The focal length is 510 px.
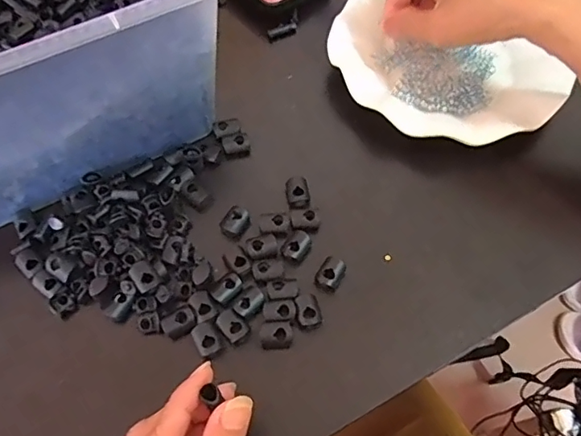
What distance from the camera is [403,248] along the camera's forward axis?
34.9 cm

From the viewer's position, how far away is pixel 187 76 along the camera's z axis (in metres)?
0.322

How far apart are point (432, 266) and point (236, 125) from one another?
176mm

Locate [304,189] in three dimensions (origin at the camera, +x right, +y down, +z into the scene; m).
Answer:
(0.010, -0.020, 0.362)

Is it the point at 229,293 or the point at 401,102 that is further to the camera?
the point at 401,102

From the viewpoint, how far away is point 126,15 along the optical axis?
0.252m

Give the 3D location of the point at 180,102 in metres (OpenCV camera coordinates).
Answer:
(-0.073, -0.077, 0.339)

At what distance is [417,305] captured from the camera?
332mm

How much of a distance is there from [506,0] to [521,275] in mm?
178

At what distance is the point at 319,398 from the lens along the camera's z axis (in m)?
0.314

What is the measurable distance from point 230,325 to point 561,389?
58.4 centimetres

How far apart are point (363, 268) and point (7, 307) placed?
0.253 meters

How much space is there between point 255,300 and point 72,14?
27.2cm

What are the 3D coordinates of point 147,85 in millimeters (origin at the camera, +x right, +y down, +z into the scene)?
(-87, -81, 311)

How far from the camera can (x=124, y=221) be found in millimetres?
344

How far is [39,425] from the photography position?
1.000ft

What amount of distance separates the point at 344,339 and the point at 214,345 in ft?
0.266

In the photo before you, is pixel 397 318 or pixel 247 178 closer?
pixel 397 318

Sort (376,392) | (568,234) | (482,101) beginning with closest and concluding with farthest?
1. (376,392)
2. (568,234)
3. (482,101)

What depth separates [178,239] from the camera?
344 mm

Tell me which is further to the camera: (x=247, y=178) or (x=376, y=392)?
(x=247, y=178)

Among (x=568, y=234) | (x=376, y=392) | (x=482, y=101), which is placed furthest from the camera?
(x=482, y=101)

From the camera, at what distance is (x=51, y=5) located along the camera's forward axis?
40.5 centimetres
